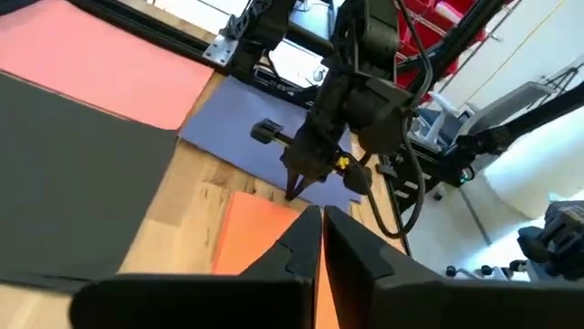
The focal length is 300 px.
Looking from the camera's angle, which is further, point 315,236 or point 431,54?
point 431,54

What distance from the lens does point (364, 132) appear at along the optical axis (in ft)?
1.117

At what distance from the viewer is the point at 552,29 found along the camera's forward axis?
8.209 ft

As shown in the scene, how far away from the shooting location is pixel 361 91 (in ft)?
1.130

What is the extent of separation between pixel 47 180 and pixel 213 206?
183 millimetres

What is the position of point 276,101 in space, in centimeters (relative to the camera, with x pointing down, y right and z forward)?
(-14.7, -4.0, 65.8)

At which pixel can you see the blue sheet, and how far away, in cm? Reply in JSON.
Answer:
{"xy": [239, 142], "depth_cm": 50.9}

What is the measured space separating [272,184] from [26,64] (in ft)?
1.278

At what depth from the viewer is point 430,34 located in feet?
9.136

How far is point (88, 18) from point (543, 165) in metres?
3.485

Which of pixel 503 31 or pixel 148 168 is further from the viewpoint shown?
pixel 503 31

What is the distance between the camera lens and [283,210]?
1.475 feet

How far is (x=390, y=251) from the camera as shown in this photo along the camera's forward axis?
0.068 metres

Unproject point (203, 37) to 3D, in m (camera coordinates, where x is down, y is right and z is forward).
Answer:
(-0.310, -0.217, 0.702)

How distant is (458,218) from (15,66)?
266.7 centimetres

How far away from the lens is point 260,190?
458 millimetres

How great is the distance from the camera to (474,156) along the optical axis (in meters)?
0.755

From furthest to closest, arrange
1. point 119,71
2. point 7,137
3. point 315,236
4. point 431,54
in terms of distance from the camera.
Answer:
point 431,54 → point 119,71 → point 7,137 → point 315,236
